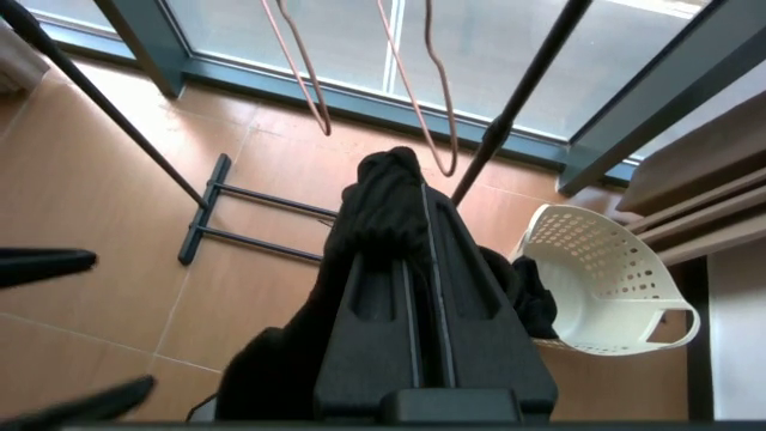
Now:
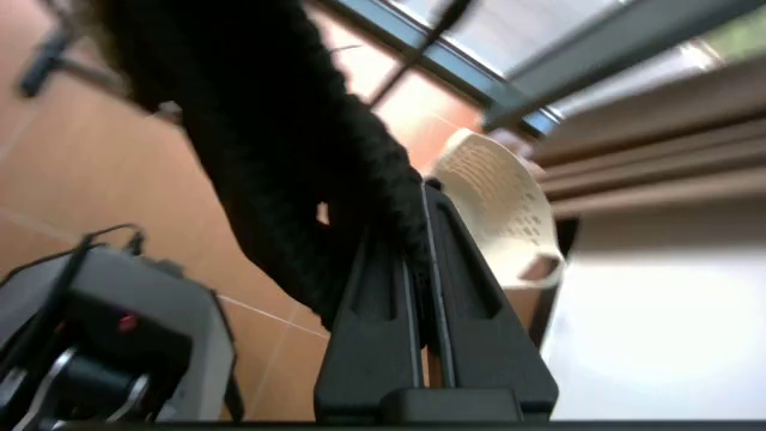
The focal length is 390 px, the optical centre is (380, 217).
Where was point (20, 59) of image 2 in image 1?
[179, 237]
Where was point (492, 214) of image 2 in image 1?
[599, 276]
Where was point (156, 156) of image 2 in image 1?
[278, 289]
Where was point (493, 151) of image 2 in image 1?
[577, 215]
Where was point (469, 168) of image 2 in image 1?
[559, 235]
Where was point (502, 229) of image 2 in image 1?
[614, 289]
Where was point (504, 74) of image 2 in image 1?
[567, 137]
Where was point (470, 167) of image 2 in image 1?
[560, 234]
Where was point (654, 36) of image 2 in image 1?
[704, 75]
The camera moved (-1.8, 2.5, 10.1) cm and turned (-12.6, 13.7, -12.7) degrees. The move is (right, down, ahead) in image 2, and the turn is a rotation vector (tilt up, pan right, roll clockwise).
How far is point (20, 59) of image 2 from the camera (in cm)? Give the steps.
In image 1: (179, 237)
Lens distortion: small
Without the rotation = (179, 237) rotated by (12.6, -13.7, 12.7) degrees = (45, 80)
Shift in x = 45 − 20 = 25 px
Pixels from centre = 45 − 380 = -335 px
Depth = (focal length × move right − pixels from centre × move ahead) ÷ shift = (390 × (-1.8) − (-335) × 10.1) ÷ 25 = (-702 − (-3383.5)) ÷ 25 = 2681.5 ÷ 25 = 107.3 cm
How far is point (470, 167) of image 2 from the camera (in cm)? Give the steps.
In image 1: (560, 234)
Lens distortion: small
Without the rotation = (560, 234) rotated by (12.6, -13.7, 12.7) degrees = (459, 177)
Shift in x = 459 − 470 = -11 px
Pixels from centre = 459 − 380 = 79 px
Depth = (focal length × move right − pixels from centre × move ahead) ÷ shift = (390 × (-1.8) − 79 × 10.1) ÷ (-11) = (-702 − 797.9) ÷ (-11) = -1499.9 ÷ (-11) = 136.4 cm
